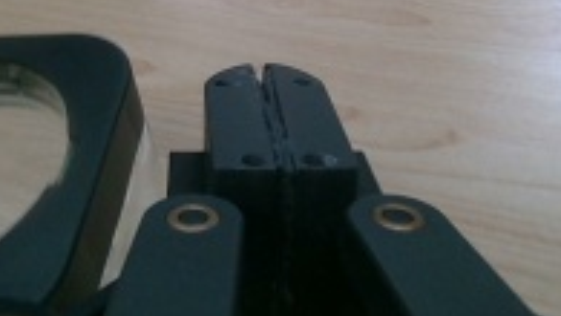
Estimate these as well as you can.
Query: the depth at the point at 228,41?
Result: 25.3 cm
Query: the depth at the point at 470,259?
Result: 6.8 cm
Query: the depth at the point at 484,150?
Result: 20.8 cm
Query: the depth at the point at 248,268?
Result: 8.3 cm
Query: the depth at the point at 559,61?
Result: 23.2 cm
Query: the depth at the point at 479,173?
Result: 20.3 cm
